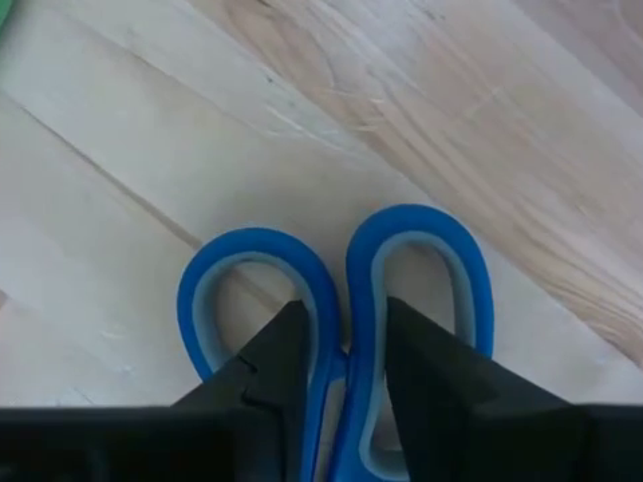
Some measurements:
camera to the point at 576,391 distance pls It's about 0.112 m away.
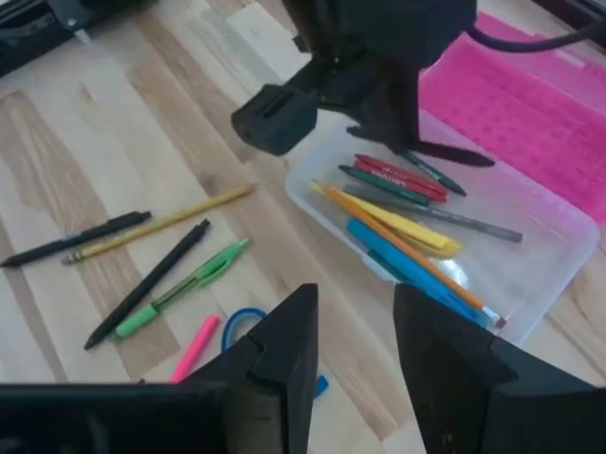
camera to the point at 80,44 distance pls It's about 0.498 m away.
